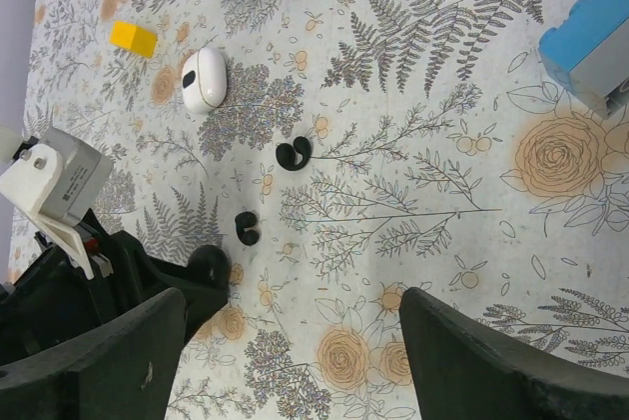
what depth is the black earbud at x=245, y=220 at
Roughly is fine. Spell it out.
Thirty-three centimetres.
The gripper needs to line up with the floral cloth at x=500, y=200; what side-to-side move does that take? Roughly is fine. Spell it out.
Right: eleven centimetres.
The yellow block at x=133, y=39: how far in front of the fingers, along the direction the hand points? Roughly is fine. Spell it out.
Thirty-six centimetres.
In gripper-forward terms, how far away is the floral cloth at x=500, y=200 from the tips? Roughly is fine. Spell it out.
Nine centimetres.
Compute the lateral displacement of the yellow block at x=133, y=39 from the center of the fingertips. Roughly is fine. Spell it out.
Left: sixteen centimetres.
